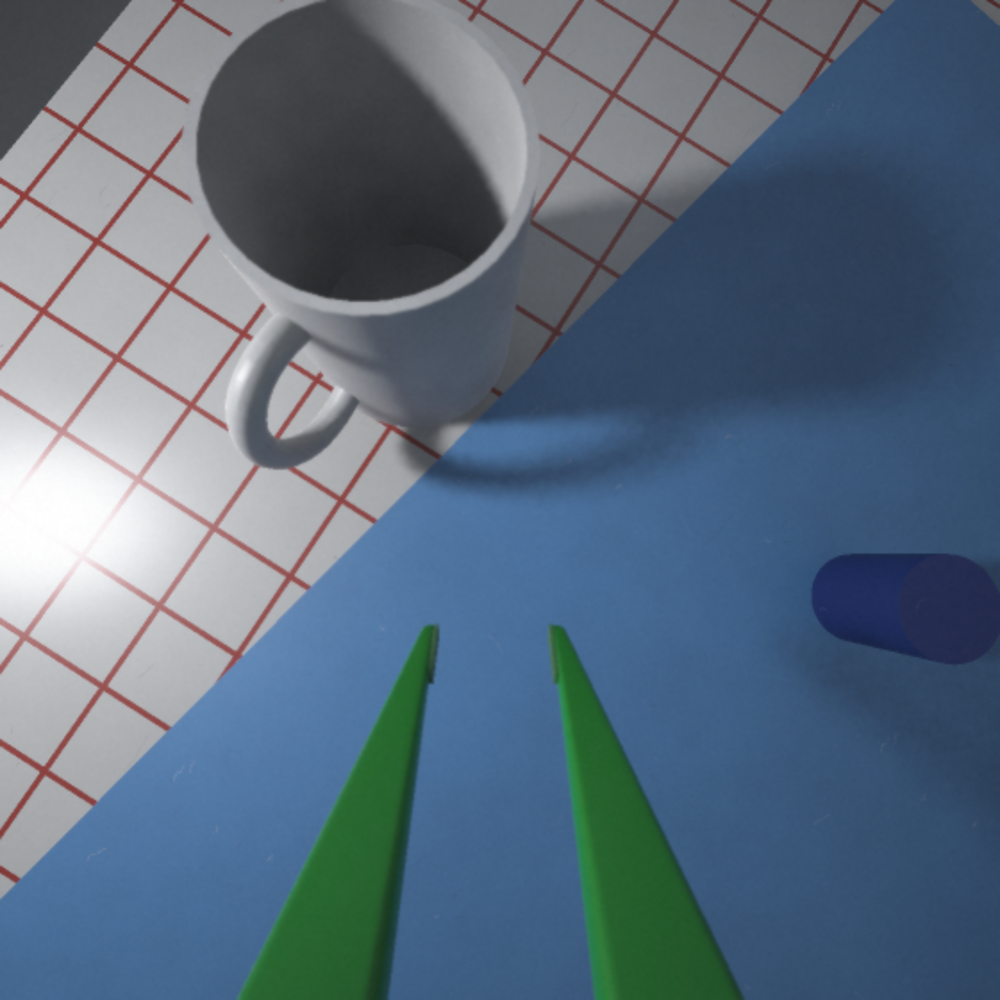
The cylinder is located 0.143 m from the end effector's fingertips.
Pointing the fingers straight at the mug calls for a shift of 0.047 m to the left and 0.089 m up.
The in-plane displacement between the gripper axis and the point at (583, 143) amounts to 0.040 m to the right and 0.111 m up.
Relative to where the gripper currently aims, the point at (86, 340) lies 0.166 m to the left and 0.041 m up.
For a straight-on approach to the point at (216, 266), shift the end effector 0.116 m to the left and 0.066 m up.
